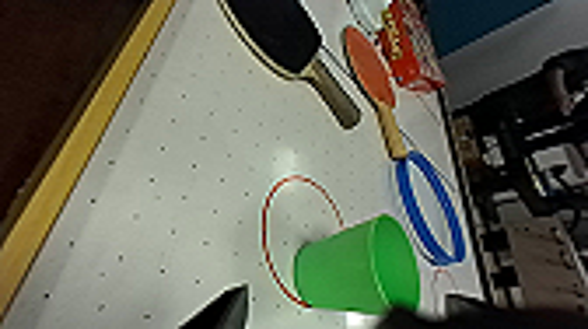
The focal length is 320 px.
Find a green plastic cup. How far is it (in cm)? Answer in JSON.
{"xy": [355, 271], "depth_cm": 22.7}
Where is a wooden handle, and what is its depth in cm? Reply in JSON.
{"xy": [390, 131], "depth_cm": 51.9}
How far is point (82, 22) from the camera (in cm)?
105.1
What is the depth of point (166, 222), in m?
0.208
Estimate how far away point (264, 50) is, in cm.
33.1
